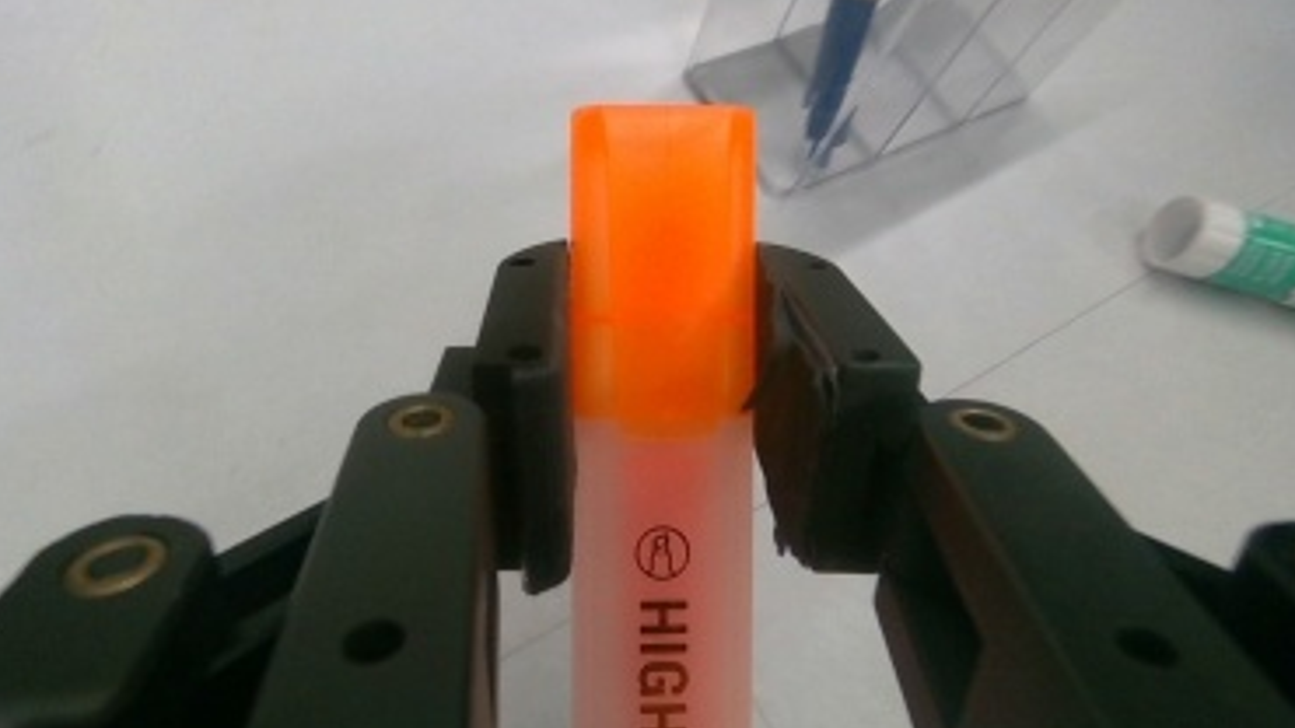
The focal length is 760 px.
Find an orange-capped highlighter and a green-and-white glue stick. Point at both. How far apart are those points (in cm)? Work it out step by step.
Orange-capped highlighter: at (663, 159), depth ≈ 9.8 cm
Green-and-white glue stick: at (1244, 250), depth ≈ 23.8 cm
Difference in the image plane ≈ 19.4 cm
Depth difference = 23.8 - 9.8 = 14.0 cm
Distance = sqrt(difference in the image plane^2 + depth difference^2) = sqrt(19.4^2 + 14.0^2) = 23.9 cm
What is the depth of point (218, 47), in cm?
22.4
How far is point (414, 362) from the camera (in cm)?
19.6
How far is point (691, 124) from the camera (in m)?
0.098
